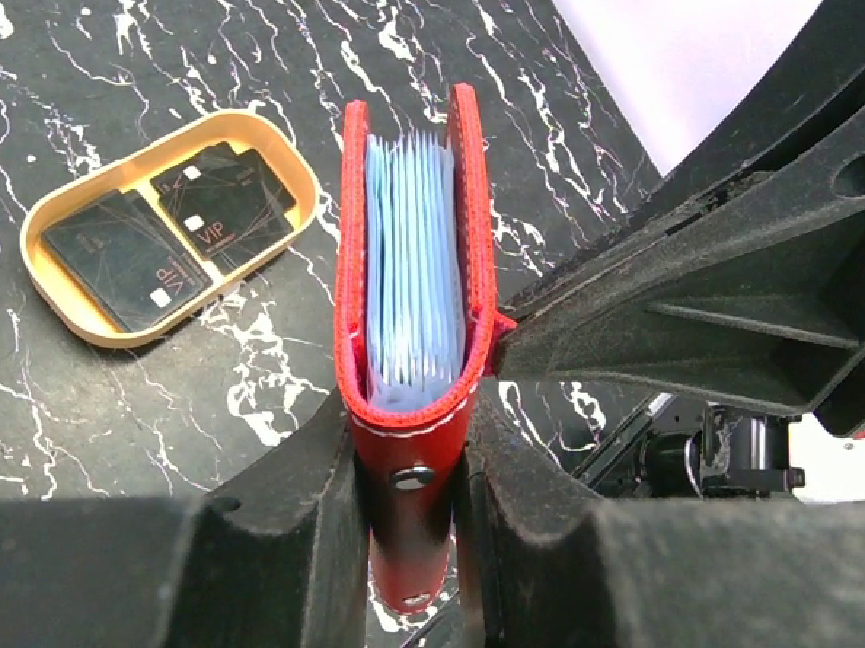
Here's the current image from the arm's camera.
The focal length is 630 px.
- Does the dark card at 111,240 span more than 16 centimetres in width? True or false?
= False
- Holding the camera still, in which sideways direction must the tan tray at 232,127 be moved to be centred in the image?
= right
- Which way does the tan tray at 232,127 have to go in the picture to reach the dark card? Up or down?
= down
